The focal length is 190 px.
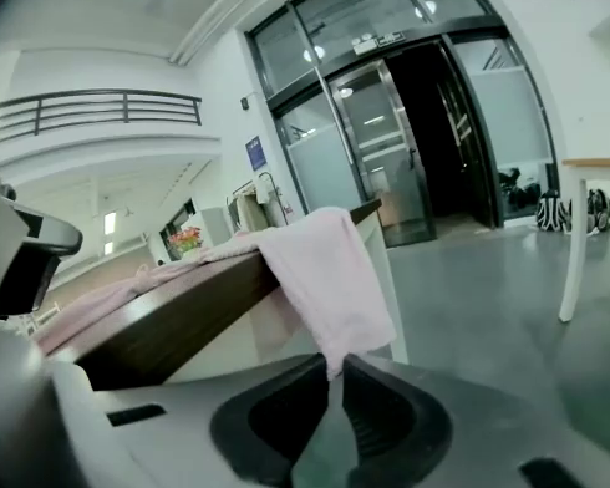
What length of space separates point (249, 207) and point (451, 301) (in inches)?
95.78

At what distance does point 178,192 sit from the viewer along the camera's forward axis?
411.4 centimetres

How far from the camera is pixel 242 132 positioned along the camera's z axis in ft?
8.933

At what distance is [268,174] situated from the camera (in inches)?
102.76

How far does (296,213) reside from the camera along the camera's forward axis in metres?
2.750

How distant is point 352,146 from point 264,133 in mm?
1254

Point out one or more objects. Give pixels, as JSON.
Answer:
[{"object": "hanging cloth", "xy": [325, 278]}]

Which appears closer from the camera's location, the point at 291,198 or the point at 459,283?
the point at 459,283

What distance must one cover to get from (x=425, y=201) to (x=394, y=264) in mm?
906

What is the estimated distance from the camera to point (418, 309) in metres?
1.094

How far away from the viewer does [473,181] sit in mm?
1820

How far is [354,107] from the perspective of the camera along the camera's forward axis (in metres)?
2.109

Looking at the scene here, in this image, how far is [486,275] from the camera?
1011 millimetres

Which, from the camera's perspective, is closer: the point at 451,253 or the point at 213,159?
the point at 451,253

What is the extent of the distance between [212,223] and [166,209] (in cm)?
279.9

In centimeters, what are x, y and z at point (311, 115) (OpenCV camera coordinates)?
(4.8, -184.8, 245.6)

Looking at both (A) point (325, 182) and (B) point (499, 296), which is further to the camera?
(A) point (325, 182)

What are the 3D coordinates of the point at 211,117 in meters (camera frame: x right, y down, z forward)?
(-1.725, -2.260, 2.969)
